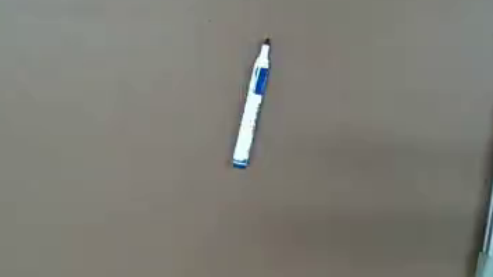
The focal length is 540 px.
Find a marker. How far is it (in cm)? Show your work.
Location: (261, 66)
Endpoints: (239, 168), (268, 37)
Size in pixels = sqrt((268 - 239)^2 + (168 - 37)^2) = 134 px
True size: about 13.8 cm
Depth = focal length * true size / size in pixels = 540 * 13.8 / 134 = 55.6 cm
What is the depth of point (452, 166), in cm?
57.8
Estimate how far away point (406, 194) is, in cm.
58.0
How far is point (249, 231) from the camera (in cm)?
58.1
